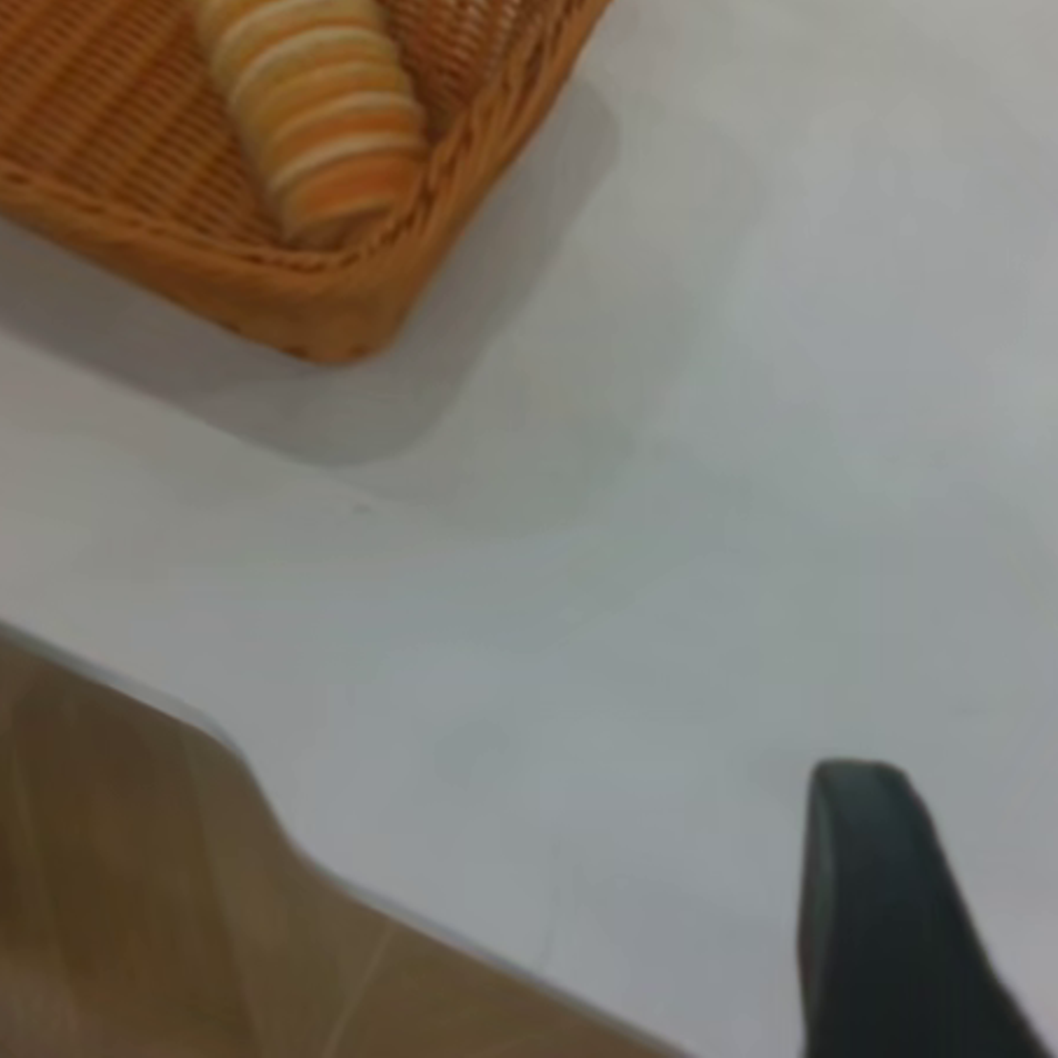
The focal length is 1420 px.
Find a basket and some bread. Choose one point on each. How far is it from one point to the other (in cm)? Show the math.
Basket: pixel (141, 148), depth ≈ 52.3 cm
Bread: pixel (304, 78), depth ≈ 47.7 cm
Gap in the image plane ≈ 6.8 cm
Depth gap = 52.3 - 47.7 = 4.6 cm
Straight-line distance = √(gap in the image plane² + depth gap²) = √(6.8² + 4.6²) = 8.2 cm
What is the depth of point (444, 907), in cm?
41.1
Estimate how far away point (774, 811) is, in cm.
43.1
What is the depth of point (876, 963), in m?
0.09
